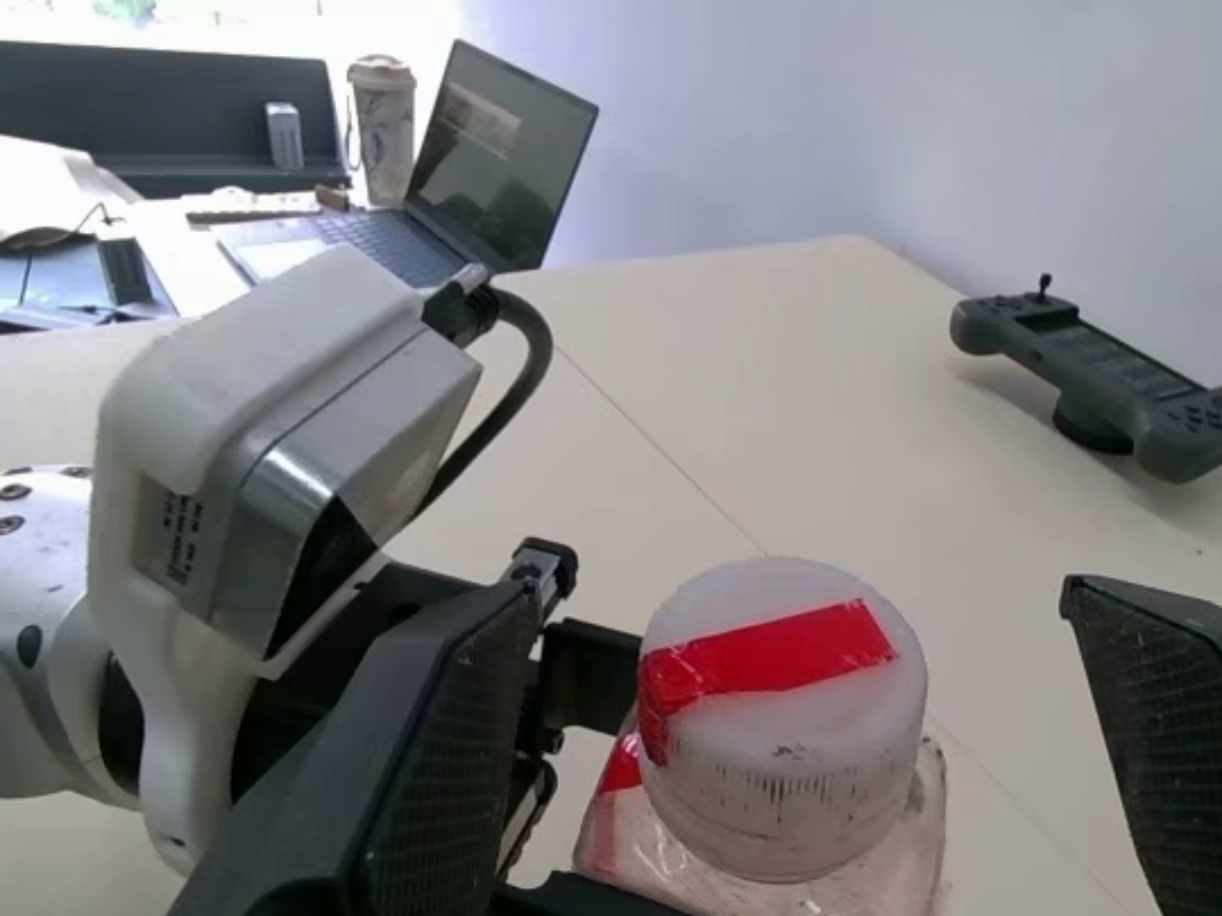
<question>How wide does the hand have to open to take the white cap?</question>
<answer>Close to 3.5 cm.</answer>
<question>If I'm looking through this camera, how far away is the white cap?</question>
<answer>Depth: 10.6 cm.</answer>
